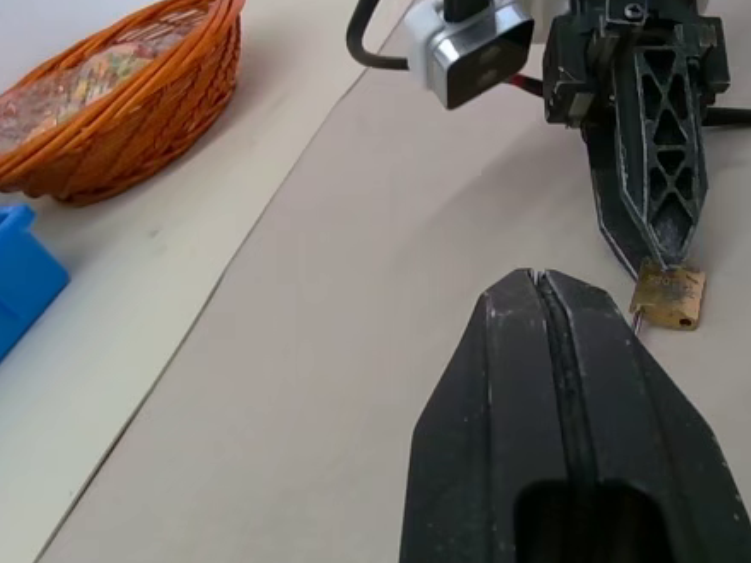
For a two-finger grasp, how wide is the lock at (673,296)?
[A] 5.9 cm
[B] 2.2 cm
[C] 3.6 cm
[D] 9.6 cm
B
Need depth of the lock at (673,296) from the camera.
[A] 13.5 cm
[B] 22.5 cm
B
